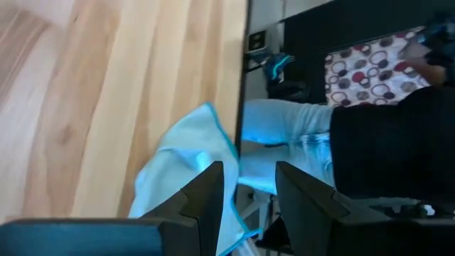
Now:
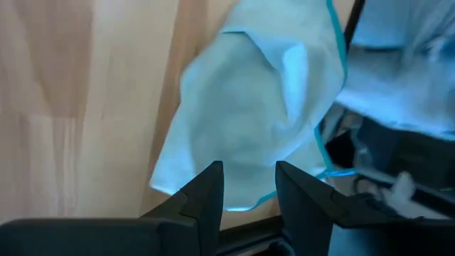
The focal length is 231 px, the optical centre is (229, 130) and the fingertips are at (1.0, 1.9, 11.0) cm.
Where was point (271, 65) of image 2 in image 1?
[190, 166]
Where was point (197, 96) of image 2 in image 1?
[147, 189]
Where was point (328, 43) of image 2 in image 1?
[223, 148]
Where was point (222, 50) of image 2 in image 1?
[159, 161]
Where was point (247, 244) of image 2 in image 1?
out of view
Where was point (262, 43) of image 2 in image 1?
[183, 153]
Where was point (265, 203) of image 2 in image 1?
out of view
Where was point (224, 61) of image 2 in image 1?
[161, 167]
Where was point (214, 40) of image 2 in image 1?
[154, 156]
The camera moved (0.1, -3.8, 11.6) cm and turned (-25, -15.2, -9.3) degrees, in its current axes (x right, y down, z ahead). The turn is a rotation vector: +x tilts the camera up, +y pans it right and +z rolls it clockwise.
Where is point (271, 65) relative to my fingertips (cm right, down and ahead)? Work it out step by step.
In image 1: (190, 166)
Lens distortion: small
Corrected for the turn = (190, 166) rotated by (25, 15.2, 9.3) degrees = (255, 61)
Shift in x = 255 - 271 = -16 px
Pixels from centre = 255 - 229 = 26 px
Depth = (focal length * move right - pixels from centre * move ahead) / shift = (231 * 0.1 - 26 * 11.6) / (-16) = (23.1 - 301.6) / (-16) = -278.5 / (-16) = 17.4 cm
Right of the camera = (x - centre x) * depth / focal length = (271 - 229) * 17.4 / 231 = 3.2 cm
Down from the camera = (y - centre y) * depth / focal length = (65 - 130) * 17.4 / 231 = -4.9 cm
From the fingertips = (right, down, depth) - fingertips = (3.2, -4.9, 17.4) - (1.0, 1.9, 11.0) = (2.2, -6.8, 6.4) cm
Would the fingertips close on that exact spot? no
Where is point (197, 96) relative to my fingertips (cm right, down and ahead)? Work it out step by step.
In image 1: (147, 189)
Lens distortion: small, but the shift is too small to rely on once the turn is undone
Estimated depth ≈ 15.7 cm
Right of the camera = (x - centre x) * depth / focal length = (197 - 229) * 15.7 / 231 = -2.2 cm
Down from the camera = (y - centre y) * depth / focal length = (96 - 130) * 15.7 / 231 = -2.3 cm
From the fingertips = (right, down, depth) - fingertips = (-2.2, -2.3, 15.7) - (1.0, 1.9, 11.0) = (-3.2, -4.2, 4.7) cm
Would the fingertips close on that exact spot? no
